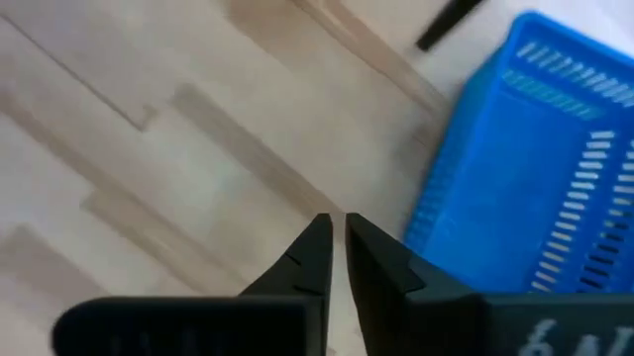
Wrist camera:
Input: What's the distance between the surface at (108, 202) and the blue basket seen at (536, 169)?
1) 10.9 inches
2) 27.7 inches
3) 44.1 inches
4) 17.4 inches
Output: 1
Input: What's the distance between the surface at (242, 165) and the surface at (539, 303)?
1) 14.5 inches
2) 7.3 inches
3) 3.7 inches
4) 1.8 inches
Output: 2
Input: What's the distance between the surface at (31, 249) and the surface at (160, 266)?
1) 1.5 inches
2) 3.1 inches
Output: 2
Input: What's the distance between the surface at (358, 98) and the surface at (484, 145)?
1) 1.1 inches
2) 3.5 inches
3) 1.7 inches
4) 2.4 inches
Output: 2
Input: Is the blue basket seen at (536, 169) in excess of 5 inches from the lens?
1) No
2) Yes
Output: 2
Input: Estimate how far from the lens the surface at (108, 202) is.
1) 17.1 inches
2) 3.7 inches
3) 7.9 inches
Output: 3
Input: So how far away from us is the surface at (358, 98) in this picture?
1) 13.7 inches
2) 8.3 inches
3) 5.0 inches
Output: 2
